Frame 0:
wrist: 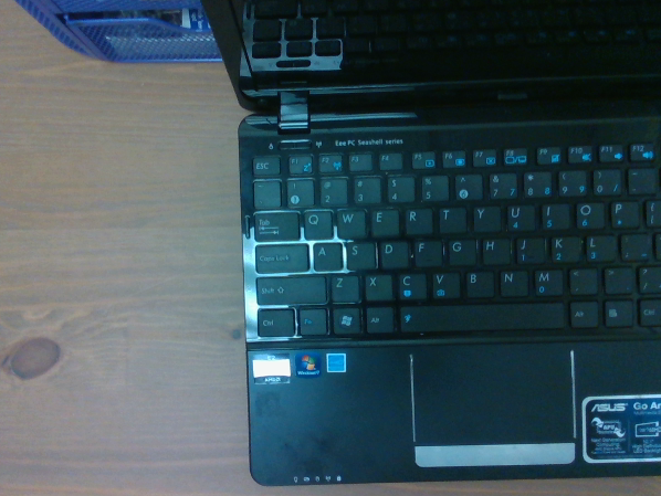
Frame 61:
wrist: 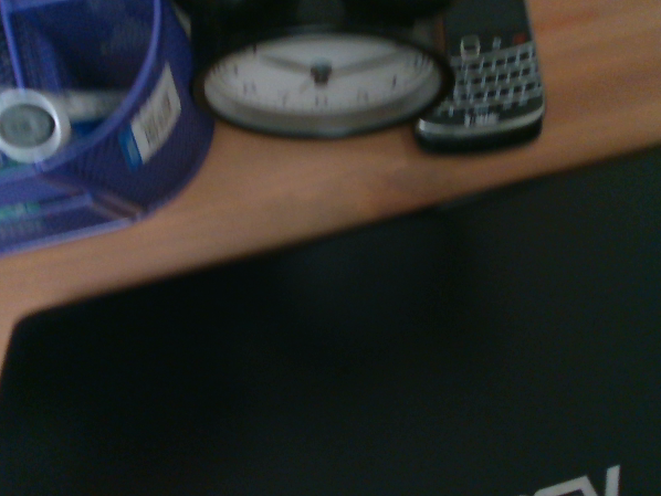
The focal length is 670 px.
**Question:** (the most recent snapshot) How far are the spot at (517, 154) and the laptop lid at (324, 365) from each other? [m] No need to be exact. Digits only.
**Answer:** 0.13

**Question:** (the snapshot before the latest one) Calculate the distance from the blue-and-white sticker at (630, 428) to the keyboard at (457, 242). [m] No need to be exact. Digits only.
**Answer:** 0.11

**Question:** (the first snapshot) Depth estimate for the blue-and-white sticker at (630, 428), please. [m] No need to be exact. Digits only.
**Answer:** 0.30

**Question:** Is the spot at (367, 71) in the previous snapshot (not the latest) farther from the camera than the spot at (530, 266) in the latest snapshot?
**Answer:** Yes.

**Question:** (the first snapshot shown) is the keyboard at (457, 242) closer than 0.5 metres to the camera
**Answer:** Yes.

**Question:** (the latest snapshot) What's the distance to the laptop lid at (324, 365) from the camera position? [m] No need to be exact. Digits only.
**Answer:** 0.25

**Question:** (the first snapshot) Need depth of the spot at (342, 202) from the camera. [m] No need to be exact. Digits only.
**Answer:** 0.31

